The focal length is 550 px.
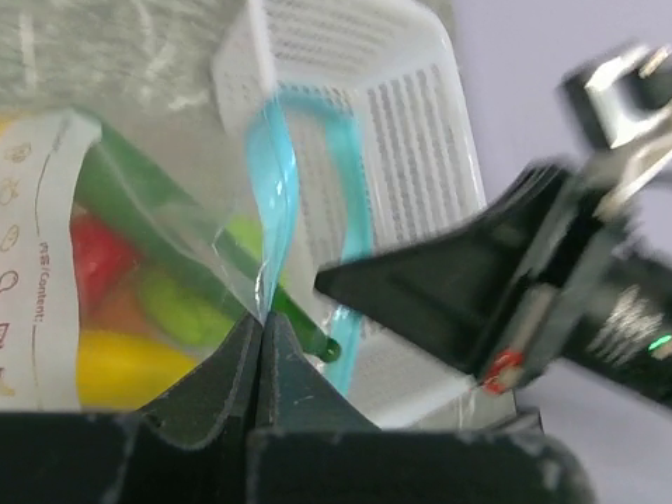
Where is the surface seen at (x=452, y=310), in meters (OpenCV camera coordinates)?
(0.052, 0.026, 0.251)

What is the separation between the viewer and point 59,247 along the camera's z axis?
0.627ft

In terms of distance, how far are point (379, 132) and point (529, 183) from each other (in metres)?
0.366

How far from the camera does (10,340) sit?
0.594ft

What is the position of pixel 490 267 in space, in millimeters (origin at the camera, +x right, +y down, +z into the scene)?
(67, 7, 245)

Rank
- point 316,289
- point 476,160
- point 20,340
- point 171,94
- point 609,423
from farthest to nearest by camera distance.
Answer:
point 609,423 > point 476,160 > point 171,94 > point 316,289 > point 20,340

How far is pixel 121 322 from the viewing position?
0.756 ft

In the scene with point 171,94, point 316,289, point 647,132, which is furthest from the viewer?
point 171,94

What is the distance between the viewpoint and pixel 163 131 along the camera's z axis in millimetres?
416

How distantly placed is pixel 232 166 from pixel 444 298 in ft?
0.873

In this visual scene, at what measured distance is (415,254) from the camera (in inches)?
9.96

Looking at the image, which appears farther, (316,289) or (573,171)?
(316,289)

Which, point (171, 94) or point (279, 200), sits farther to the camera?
point (171, 94)

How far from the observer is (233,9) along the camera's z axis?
491 mm

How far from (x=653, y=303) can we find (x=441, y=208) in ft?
1.119

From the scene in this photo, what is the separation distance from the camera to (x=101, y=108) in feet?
1.246

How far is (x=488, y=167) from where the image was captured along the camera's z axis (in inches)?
32.75

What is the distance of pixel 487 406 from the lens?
0.709m

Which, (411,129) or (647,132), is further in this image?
(411,129)

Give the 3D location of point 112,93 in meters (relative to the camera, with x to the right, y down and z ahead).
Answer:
(-0.163, -0.116, 0.388)

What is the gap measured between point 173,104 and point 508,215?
29.3 cm

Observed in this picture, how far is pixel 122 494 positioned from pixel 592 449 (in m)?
0.844

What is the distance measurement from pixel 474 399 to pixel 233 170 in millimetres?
424
